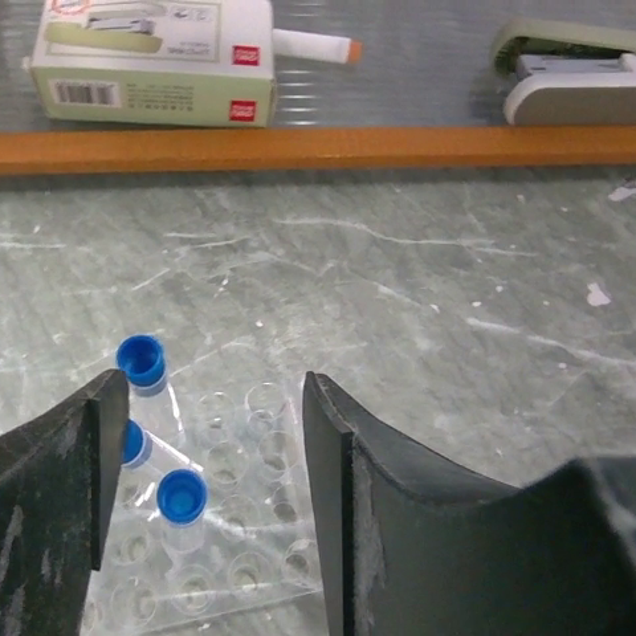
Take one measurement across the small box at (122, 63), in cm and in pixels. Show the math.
True size ≈ 11.1 cm
Edge pixels: (28, 63), (272, 63)
Apparent size = 272 − 28 = 244 px
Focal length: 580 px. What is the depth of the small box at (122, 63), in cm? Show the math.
Depth = focal length × true size / apparent size = 580 × 11.1 / 244 = 26.4 cm
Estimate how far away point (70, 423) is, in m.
0.104
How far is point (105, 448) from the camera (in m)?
0.122
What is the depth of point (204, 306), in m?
0.266
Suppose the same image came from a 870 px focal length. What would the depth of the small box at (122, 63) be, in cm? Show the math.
Depth = focal length × true size / apparent size = 870 × 11.1 / 244 = 39.6 cm
